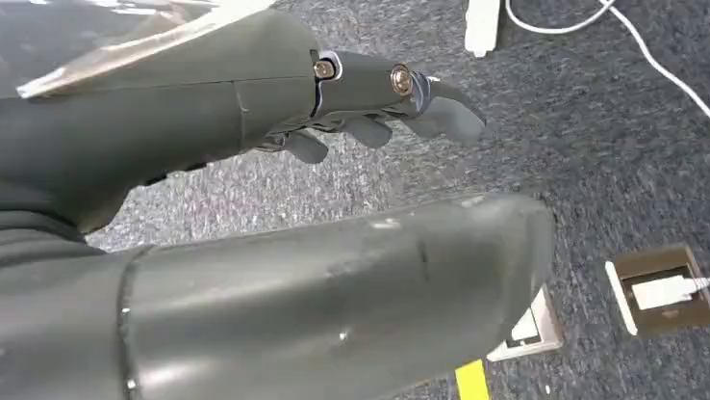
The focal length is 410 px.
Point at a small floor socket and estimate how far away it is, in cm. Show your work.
Location: (660, 310)
Edges: (648, 250), (674, 329)
Span in pixels = √((674 - 648)² + (329 - 250)²) = 83 px
True span ≈ 12.0 cm
Depth = focal length · true span / span in pixels = 410 · 12.0 / 83 = 59.3 cm
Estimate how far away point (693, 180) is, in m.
0.639
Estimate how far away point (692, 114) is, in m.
0.663
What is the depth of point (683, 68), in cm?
68.4
